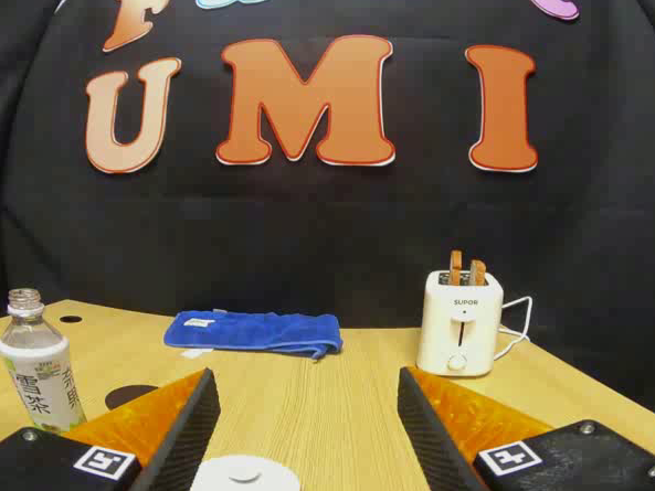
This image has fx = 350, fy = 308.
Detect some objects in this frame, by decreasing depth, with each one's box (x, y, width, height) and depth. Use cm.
1. orange letter: [85, 57, 96, 116]; 75.2 cm
2. orange letter: [216, 35, 179, 131]; 66.9 cm
3. orange letter: [465, 45, 73, 127]; 61.9 cm
4. blue towel: [163, 311, 179, 49]; 57.0 cm
5. white toaster: [416, 270, 88, 106]; 43.3 cm

